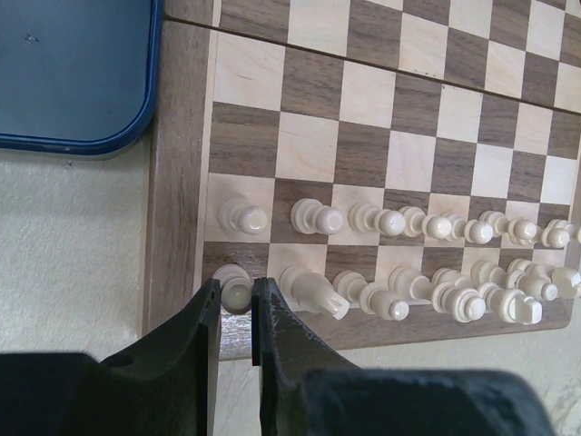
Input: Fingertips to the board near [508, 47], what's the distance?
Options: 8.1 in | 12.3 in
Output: 8.1 in
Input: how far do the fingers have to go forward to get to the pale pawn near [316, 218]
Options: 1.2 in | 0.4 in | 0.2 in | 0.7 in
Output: 1.2 in
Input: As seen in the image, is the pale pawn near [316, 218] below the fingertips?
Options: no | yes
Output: no
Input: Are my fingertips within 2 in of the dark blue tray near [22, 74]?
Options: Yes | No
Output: No
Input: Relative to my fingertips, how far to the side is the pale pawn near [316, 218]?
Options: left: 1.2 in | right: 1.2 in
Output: right: 1.2 in
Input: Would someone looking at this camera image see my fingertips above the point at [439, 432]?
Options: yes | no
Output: yes
